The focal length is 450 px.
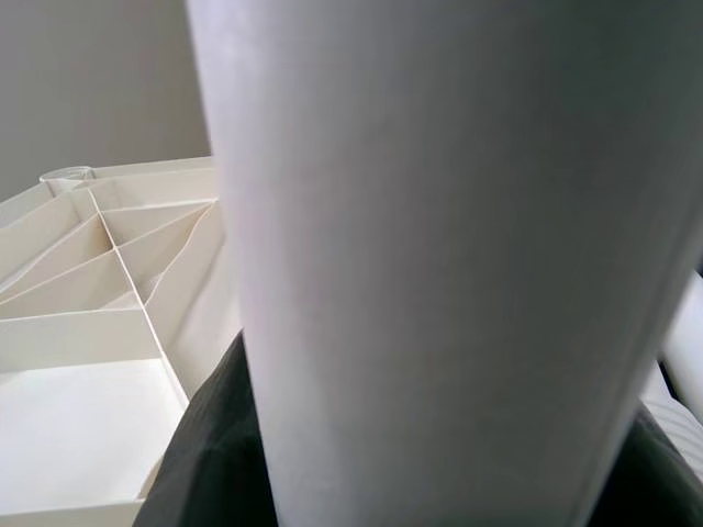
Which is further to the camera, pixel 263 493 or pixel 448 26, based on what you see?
pixel 263 493

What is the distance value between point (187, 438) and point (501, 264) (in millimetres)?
46

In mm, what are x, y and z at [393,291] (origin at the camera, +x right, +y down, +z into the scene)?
(5, 4, 48)

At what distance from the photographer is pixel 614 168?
0.140 feet

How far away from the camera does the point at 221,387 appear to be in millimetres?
65

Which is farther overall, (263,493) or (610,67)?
(263,493)

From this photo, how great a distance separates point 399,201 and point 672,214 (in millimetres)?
30

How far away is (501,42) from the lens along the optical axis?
3.8 cm

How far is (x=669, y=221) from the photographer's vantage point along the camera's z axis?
0.047m

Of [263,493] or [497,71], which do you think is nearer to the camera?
[497,71]

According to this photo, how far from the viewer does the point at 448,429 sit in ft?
0.182

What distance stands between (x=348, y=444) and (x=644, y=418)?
0.043m

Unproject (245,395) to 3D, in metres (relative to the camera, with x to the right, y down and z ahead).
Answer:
(-0.015, 0.021, 0.065)

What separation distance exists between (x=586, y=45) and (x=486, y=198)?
0.015m

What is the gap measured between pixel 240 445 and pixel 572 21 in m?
0.062

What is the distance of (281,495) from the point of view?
6.4cm

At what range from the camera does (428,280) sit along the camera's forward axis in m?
0.047

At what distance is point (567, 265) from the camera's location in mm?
46

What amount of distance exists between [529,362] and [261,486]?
0.040 metres

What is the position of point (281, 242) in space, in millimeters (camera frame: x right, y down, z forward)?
(-8, -1, 50)

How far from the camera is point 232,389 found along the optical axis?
6.5cm
